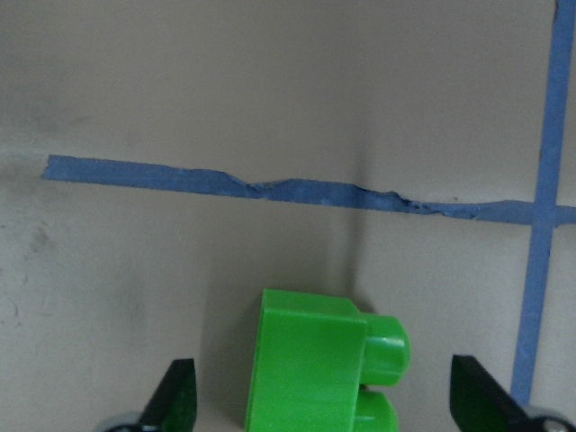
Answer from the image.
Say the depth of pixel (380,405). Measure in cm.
16.1 centimetres
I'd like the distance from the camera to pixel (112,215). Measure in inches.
6.8 inches
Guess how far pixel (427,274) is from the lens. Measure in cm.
18.1 centimetres
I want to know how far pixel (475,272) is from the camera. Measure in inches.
7.2 inches
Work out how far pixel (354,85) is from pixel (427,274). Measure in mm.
87 millimetres
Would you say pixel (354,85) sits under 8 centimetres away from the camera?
No
